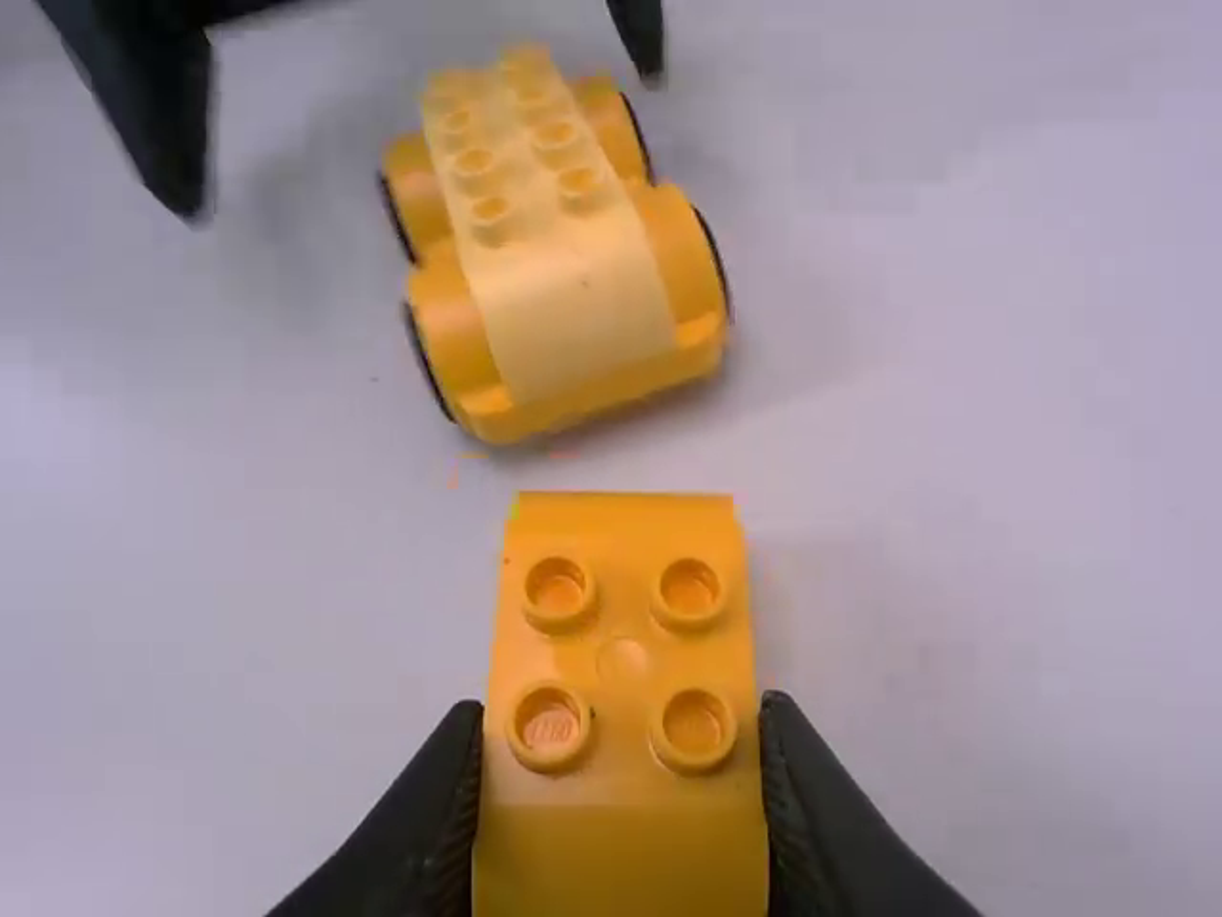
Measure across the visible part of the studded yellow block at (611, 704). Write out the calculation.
True size ≈ 3.2 cm
Endpoints: (487, 704), (757, 704)
Size in the image = 757 − 487 = 270 px
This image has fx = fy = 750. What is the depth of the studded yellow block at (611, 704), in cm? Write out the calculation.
Distance = focal length × true size / size in the image = 750 × 3.2 / 270 = 8.9 cm
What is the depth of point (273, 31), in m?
0.298
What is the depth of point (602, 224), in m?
0.134
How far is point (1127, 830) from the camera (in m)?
0.104
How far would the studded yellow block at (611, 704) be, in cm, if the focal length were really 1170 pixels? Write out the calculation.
Distance = focal length × true size / size in the image = 1170 × 3.2 / 270 = 13.9 cm
